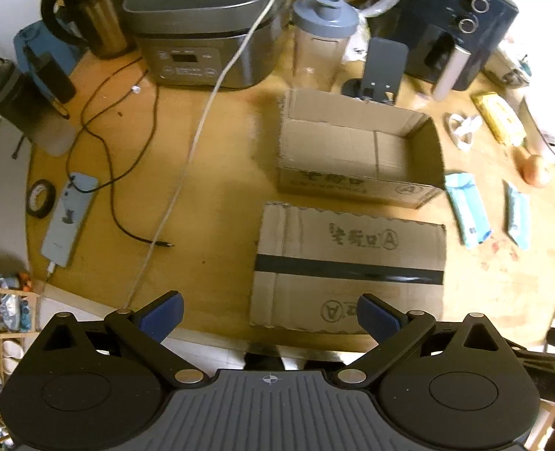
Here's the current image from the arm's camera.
- Give me the depth of pixel (x=73, y=151).
1) 39.6 cm
2) 21.8 cm
- 1
- please estimate depth for pixel (x=488, y=157)
1) 43.3 cm
2) 90.4 cm
- 1
- Pick the nearer of pixel (x=310, y=180) and pixel (x=434, y=343).
1) pixel (x=310, y=180)
2) pixel (x=434, y=343)
- 2
- Work out how far pixel (x=318, y=290) is from the camera's viewpoint.
1) 5.6 cm
2) 27.2 cm
3) 2.6 cm
4) 12.4 cm
- 2
